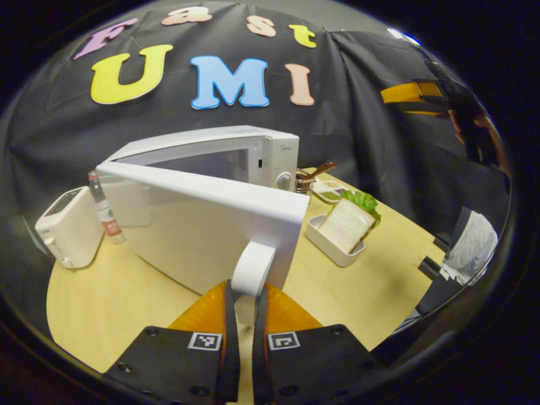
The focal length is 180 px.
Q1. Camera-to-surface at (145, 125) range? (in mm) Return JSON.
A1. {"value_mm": 506}

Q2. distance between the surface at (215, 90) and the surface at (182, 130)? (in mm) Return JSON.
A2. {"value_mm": 252}

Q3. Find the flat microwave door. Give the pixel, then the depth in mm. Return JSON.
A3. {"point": [200, 225], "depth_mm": 145}

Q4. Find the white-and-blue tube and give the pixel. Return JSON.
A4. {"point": null}

